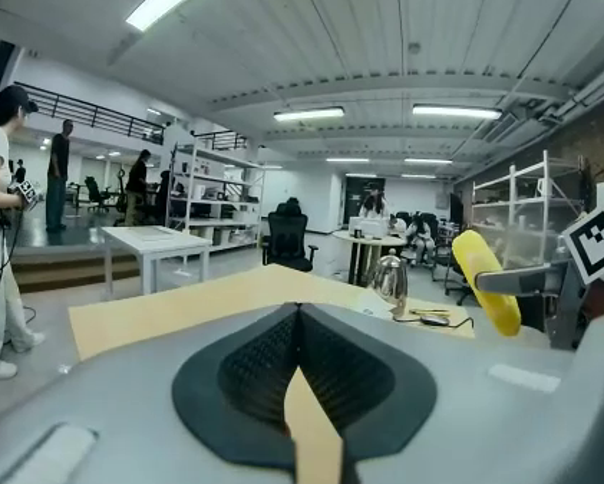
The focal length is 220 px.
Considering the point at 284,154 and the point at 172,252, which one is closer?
the point at 172,252

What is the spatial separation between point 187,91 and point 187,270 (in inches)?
114.52

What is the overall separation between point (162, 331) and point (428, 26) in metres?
2.713

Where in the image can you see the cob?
(498, 309)

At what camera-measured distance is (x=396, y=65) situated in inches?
73.26

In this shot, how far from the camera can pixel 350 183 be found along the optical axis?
204.17 inches

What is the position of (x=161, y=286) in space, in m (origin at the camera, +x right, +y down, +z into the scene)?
(-1.599, 0.566, 2.244)

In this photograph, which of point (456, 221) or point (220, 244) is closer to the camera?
point (220, 244)

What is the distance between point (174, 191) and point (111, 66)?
214.8cm

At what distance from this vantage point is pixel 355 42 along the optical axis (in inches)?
62.50

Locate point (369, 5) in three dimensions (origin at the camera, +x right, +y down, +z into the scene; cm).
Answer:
(59.6, -190.5, 108.1)

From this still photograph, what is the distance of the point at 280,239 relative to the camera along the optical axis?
2.693 meters

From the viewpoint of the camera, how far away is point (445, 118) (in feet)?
9.835

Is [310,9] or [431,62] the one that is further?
[431,62]

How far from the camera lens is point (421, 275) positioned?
12.385 feet

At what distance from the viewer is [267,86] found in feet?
8.376

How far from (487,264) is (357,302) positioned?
1.520 feet

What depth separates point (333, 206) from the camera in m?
5.193
